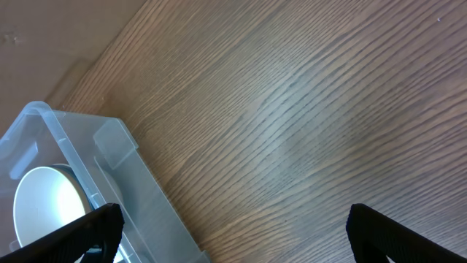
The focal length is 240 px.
Please estimate the fingertips' distance from the white bowl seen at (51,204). A rough figure will do. 42cm
